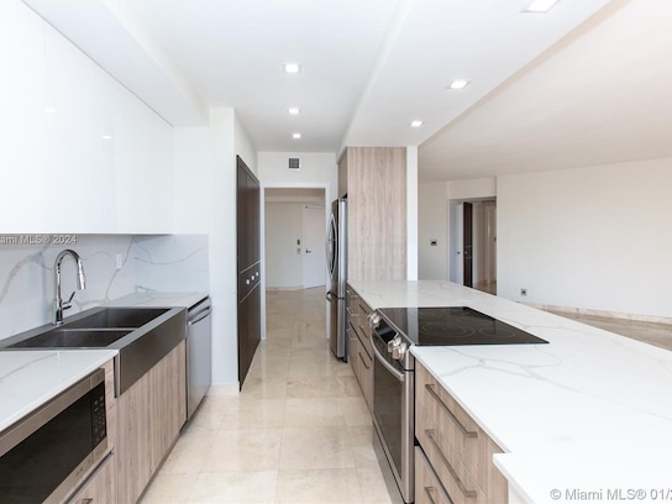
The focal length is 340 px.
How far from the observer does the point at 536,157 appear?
5216 mm

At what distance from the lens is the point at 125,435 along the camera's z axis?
1.44 meters

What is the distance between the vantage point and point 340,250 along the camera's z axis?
3631 millimetres

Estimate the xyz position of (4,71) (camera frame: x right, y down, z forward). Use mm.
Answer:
(-1115, -608, 1060)

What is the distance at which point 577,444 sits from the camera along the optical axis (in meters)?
0.75

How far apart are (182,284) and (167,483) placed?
1.44 m

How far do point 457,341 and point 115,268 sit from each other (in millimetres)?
2358

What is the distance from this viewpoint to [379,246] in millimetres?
3639

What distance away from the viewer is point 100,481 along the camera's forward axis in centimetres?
125

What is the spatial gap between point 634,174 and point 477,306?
5.22 metres

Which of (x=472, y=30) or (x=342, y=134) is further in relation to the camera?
(x=342, y=134)

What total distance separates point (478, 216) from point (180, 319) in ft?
27.5

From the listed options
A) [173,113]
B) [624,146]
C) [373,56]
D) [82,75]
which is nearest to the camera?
[82,75]

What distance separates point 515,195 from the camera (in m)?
6.50

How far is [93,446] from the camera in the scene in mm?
1225

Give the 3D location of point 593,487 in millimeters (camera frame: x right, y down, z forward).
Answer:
(449, 413, 621)

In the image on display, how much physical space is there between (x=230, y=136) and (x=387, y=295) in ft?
6.14

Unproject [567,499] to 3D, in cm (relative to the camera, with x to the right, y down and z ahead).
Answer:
(40, 43, 61)

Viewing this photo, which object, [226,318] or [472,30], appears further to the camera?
[226,318]

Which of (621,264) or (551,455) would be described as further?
(621,264)

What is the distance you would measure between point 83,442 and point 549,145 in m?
5.39

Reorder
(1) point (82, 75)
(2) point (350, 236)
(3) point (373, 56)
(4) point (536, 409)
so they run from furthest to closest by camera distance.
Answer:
(2) point (350, 236) > (3) point (373, 56) > (1) point (82, 75) > (4) point (536, 409)

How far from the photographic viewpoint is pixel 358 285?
312 cm
